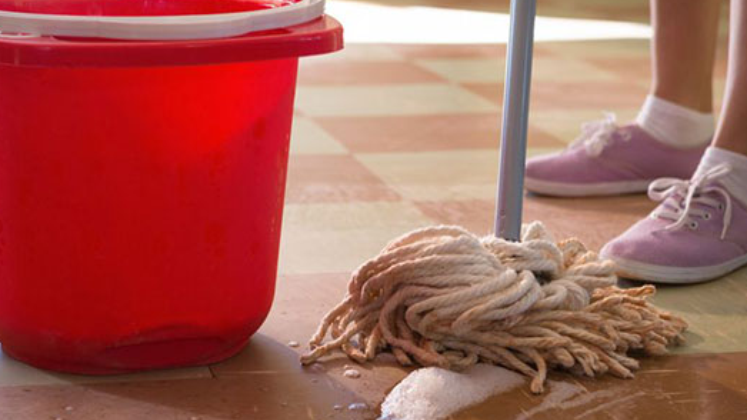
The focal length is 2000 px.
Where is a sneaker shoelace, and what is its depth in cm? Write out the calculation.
Location: (692, 199)
Edges: (647, 196), (730, 195)
Apparent span = sqrt((730 - 647)**2 + (196 - 195)**2) = 83 px
True span ~ 7.7 cm
Depth = focal length * true span / apparent span = 2000 * 7.7 / 83 = 185.5 cm
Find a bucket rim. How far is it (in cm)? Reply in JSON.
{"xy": [142, 50], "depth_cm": 145.8}
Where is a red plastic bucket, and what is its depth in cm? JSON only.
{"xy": [122, 176], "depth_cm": 150.0}
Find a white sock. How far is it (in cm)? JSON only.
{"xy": [743, 176], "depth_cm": 186.6}
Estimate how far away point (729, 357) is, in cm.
163.8
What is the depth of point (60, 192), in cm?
150.3
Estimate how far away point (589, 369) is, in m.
1.587
